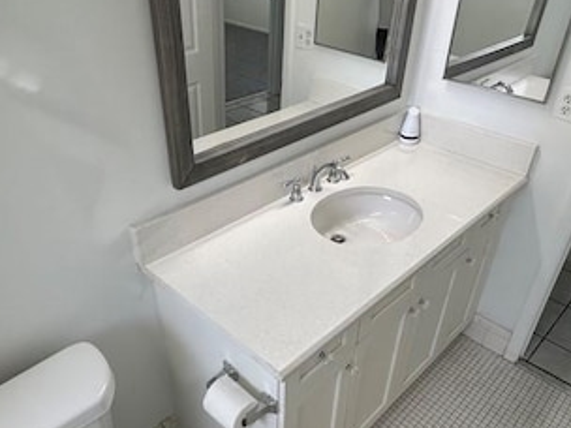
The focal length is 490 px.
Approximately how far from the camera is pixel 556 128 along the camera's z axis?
1.71 metres

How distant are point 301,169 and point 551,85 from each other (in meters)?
0.89

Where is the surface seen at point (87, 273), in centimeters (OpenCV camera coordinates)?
(-50, 15, 123)

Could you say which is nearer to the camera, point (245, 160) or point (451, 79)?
point (245, 160)

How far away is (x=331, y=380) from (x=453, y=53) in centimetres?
126

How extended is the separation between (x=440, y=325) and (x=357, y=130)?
0.82 m

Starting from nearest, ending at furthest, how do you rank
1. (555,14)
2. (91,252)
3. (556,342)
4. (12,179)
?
(12,179), (91,252), (555,14), (556,342)

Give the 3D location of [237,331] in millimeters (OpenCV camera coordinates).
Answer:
(-110, 275, 1110)

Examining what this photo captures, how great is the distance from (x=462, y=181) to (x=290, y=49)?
0.78 m

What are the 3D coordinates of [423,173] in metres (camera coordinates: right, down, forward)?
(0.51, -0.14, 1.82)

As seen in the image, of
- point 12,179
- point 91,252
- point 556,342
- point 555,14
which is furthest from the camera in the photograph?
point 556,342

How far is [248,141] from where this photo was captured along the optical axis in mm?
1417

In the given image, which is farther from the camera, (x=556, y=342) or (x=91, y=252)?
(x=556, y=342)

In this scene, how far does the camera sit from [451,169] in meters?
1.85

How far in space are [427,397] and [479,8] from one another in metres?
1.49

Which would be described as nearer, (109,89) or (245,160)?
(109,89)

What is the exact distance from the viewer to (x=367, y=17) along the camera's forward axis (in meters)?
1.72

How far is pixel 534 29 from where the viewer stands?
167 cm

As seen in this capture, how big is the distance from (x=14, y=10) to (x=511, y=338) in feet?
7.02

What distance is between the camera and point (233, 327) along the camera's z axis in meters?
1.12

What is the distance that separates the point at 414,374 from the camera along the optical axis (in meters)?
1.89

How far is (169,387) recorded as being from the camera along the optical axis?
163 centimetres

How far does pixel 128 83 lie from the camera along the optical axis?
44.1 inches
